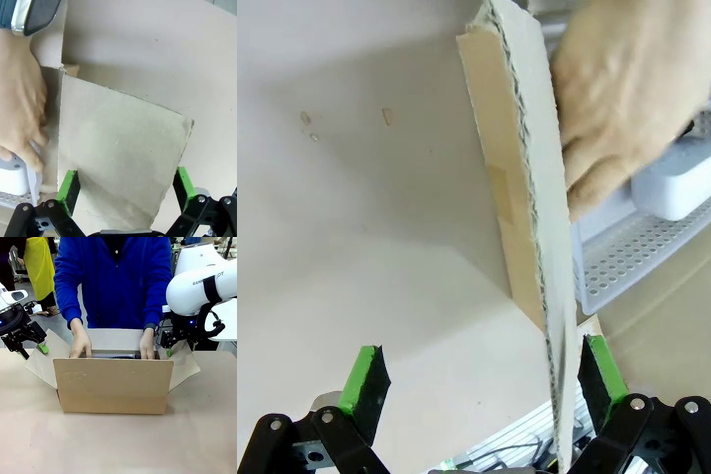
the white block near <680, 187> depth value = 300 mm
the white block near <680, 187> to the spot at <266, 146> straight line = 347 mm
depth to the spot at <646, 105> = 166 mm
